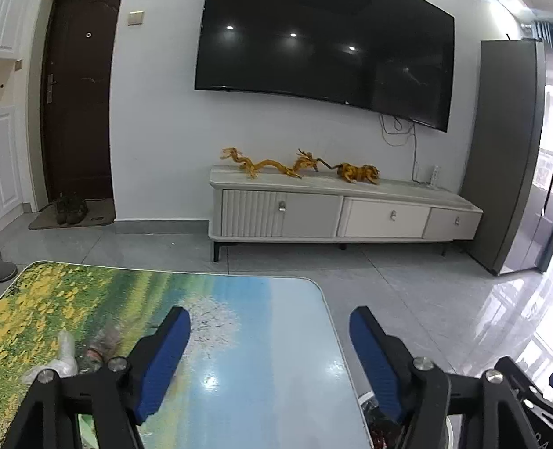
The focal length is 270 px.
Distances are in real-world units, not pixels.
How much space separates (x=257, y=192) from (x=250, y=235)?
0.713 feet

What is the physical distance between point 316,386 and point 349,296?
3.086 feet

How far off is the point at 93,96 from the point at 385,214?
2216 mm

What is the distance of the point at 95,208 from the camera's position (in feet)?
5.608

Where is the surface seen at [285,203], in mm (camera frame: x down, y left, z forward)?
(-94, -42, 1234)

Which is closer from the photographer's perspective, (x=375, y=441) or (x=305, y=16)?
(x=375, y=441)

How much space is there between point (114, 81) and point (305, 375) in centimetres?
153.2

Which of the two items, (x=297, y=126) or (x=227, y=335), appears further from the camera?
(x=297, y=126)

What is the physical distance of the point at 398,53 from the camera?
3.979 feet

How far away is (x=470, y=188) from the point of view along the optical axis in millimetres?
1663

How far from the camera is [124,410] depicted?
5.0 cm

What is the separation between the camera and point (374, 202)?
4.360 ft

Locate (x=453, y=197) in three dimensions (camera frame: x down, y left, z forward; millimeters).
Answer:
(-199, -1218, 1570)

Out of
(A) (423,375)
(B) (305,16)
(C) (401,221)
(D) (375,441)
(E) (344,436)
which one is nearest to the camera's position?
(A) (423,375)

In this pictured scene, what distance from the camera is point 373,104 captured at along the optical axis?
133.7cm

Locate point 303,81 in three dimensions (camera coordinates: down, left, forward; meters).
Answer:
(-0.727, -0.140, 1.229)

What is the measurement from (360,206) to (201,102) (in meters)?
0.967

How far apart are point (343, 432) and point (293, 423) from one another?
5.4 centimetres

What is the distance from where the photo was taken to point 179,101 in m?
1.215

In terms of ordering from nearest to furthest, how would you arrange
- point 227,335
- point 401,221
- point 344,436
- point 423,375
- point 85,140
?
1. point 423,375
2. point 344,436
3. point 227,335
4. point 401,221
5. point 85,140

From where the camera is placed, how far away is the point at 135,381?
61 millimetres

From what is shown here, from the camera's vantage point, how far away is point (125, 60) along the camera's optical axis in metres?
1.058

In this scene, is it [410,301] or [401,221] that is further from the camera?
[401,221]
